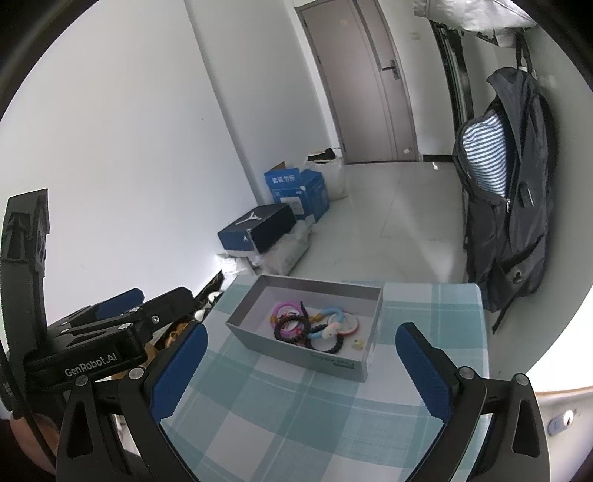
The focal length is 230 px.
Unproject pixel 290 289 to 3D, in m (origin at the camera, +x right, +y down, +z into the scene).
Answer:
(-0.019, 0.047, 0.333)

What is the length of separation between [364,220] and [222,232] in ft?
2.70

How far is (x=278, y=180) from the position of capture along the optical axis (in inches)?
54.14

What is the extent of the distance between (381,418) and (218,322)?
300 millimetres

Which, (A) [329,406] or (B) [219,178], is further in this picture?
(B) [219,178]

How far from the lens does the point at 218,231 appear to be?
1.16 meters

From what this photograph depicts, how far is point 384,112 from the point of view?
1840 millimetres

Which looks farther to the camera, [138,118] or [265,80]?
[265,80]

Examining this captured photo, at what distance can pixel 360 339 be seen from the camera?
0.27m

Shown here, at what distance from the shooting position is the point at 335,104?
2.01 metres

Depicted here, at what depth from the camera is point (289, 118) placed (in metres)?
1.60

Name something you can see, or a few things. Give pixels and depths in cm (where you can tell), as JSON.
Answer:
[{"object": "pink ring", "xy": [285, 310]}, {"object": "blue ring", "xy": [332, 319]}, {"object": "black beads", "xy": [293, 330], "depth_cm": 30.0}]

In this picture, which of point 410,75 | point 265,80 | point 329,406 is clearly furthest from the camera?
point 410,75

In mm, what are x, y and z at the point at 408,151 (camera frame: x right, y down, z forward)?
(1085, -1086, 1982)

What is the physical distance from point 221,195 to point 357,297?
1.08 m

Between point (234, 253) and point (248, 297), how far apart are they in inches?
34.65

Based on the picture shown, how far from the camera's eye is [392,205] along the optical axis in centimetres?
138.7

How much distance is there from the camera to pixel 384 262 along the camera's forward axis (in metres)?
1.00
